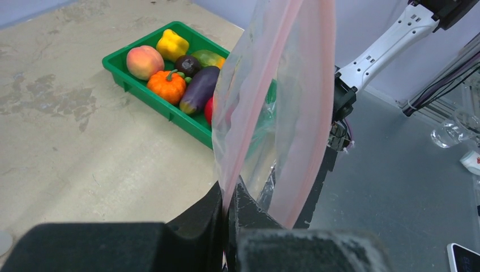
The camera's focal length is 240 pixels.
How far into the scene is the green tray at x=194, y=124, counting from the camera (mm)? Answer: around 476 mm
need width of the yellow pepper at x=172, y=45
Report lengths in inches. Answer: around 2.6 in
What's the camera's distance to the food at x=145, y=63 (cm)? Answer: around 52.4 cm
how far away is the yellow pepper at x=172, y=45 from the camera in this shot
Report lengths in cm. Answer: around 56.5 cm
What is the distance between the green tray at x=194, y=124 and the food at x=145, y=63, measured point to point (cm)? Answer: around 18.3 cm
